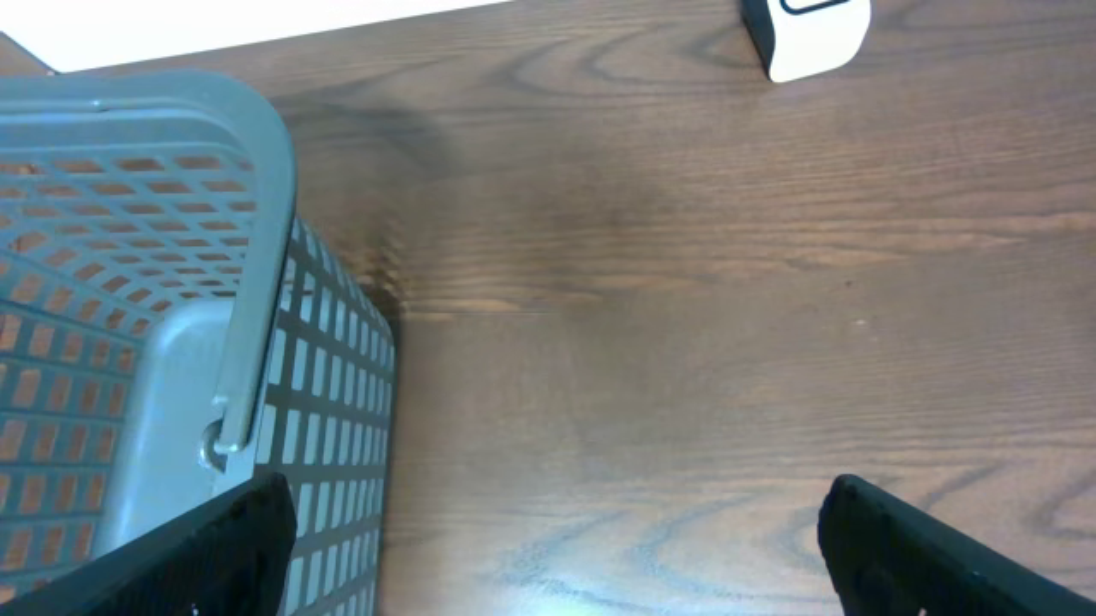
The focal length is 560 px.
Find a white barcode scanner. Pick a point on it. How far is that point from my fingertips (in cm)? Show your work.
Where the fingertips would meet: pixel (546, 505), depth ≈ 9.5 cm
White barcode scanner: pixel (809, 33), depth ≈ 49.5 cm
Forward = object depth − fingertip depth = 49.5 − 9.5 = 40.0 cm
Right of the fingertips ≈ 23.1 cm
Down from the fingertips ≈ -28.1 cm
Straight-line distance = √(forward² + right² + down²) = √(40.0² + 23.1² + (-28.1)²) = 54.1 cm
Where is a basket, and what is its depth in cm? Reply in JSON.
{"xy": [199, 351], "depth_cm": 49.7}
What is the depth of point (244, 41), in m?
0.622
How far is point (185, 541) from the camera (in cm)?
7.4
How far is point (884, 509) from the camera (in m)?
0.079
